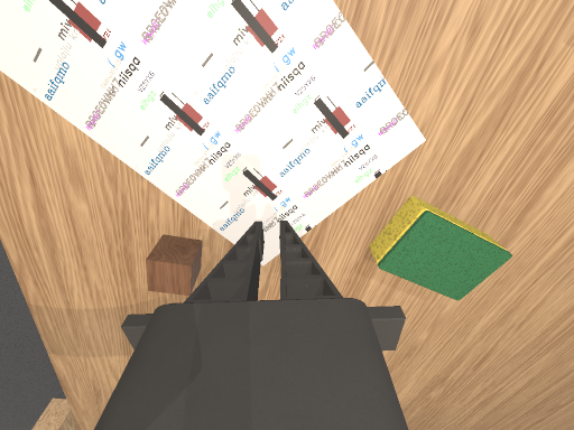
### Please tell me the depth of the sponge at <436, 250> as seen from the camera. I need it in centimeters. No need to be exact.
approx. 25 centimeters

### the camera and the cube at <174, 264> less than 42 centimeters apart?
yes

### Depth of the surface at <306, 197> from the viewer? I need it in centimeters. No need to be exact.
approx. 26 centimeters

### Determine the distance from the sponge at <436, 250> to the cube at <174, 264>. I need it in centimeters. No need to be exact.
approx. 25 centimeters

### How far back from the lens is the surface at <234, 29>? I need it in centimeters. No need to be exact.
approx. 19 centimeters

### How far off is the surface at <292, 37> from whoever took this picture? I need it in centimeters. No need to be exact.
approx. 19 centimeters

